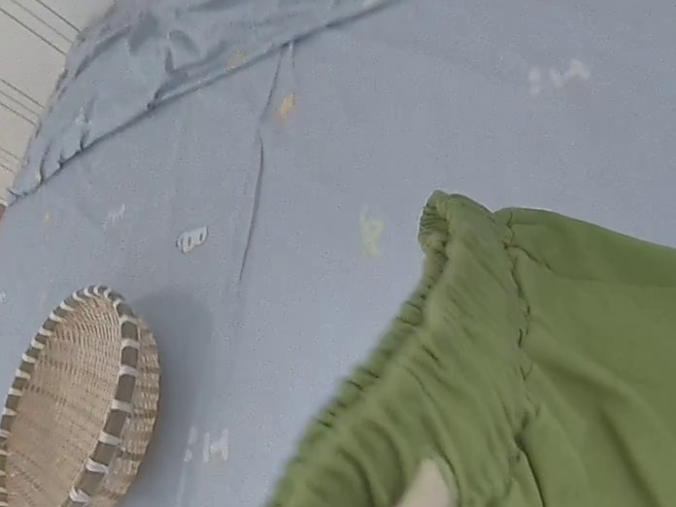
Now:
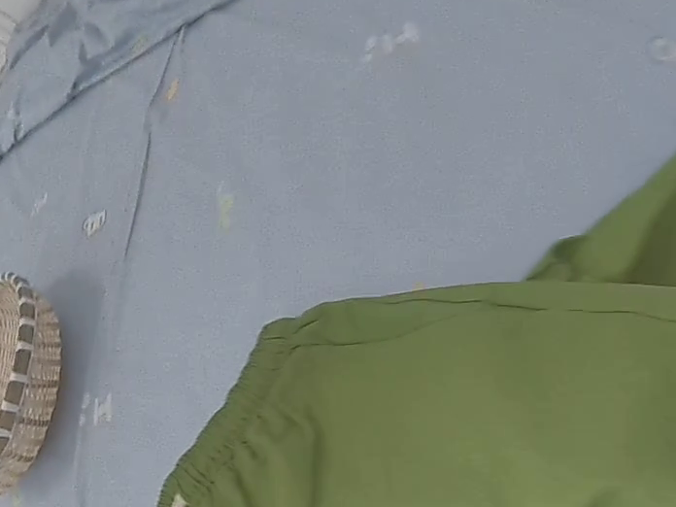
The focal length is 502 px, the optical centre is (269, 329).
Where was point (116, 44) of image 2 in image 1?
[208, 55]
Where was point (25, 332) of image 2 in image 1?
[129, 355]
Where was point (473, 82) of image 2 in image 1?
[653, 127]
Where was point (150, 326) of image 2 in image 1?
[277, 358]
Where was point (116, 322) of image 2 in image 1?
[229, 350]
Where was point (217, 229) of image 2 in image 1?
[361, 257]
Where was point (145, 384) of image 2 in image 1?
[272, 421]
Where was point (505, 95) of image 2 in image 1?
out of view
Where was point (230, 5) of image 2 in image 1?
[348, 23]
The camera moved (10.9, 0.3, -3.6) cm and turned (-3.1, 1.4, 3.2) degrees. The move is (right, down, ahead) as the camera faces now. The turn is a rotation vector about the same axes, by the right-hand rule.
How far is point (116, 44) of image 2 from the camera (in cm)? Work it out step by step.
Match in image 1: (208, 55)
Lens distortion: too large to triangulate
Depth by eye ≈ 70.5 cm
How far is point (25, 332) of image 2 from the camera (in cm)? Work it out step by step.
Match in image 1: (129, 355)
Lens distortion: too large to triangulate
Depth by eye ≈ 47.2 cm
